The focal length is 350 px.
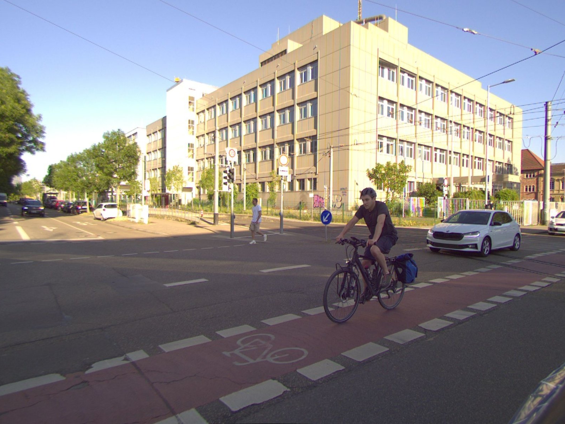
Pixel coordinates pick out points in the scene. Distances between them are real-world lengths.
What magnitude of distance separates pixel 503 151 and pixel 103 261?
3083 inches

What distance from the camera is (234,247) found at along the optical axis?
41.4 feet

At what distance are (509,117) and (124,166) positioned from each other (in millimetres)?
74456

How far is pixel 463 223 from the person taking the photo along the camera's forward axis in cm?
1127

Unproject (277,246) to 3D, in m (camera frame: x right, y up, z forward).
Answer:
(-0.19, -1.22, 12.82)

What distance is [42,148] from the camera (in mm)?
25212

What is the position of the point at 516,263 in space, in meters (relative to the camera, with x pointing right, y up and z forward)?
(6.07, -1.29, 9.37)

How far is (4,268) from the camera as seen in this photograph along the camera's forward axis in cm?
829

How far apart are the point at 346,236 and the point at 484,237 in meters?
7.68

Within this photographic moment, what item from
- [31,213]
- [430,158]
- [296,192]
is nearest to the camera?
[31,213]

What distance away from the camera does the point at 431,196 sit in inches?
1729

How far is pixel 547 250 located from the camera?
1236 centimetres

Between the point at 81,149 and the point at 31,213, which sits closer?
the point at 31,213

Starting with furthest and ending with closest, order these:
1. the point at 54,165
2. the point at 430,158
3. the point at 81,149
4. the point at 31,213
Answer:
the point at 54,165 > the point at 430,158 > the point at 81,149 > the point at 31,213

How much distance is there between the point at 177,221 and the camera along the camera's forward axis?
28572 mm

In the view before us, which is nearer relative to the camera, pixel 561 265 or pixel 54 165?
pixel 561 265

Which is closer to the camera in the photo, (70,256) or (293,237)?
(70,256)

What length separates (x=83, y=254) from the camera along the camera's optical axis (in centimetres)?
1060

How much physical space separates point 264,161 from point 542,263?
1790 inches

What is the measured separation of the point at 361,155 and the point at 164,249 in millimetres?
33309

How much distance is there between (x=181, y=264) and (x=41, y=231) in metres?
14.2

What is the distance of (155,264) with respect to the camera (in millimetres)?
9187

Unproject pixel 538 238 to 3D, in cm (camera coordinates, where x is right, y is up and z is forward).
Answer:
(1178, -119, 1663)
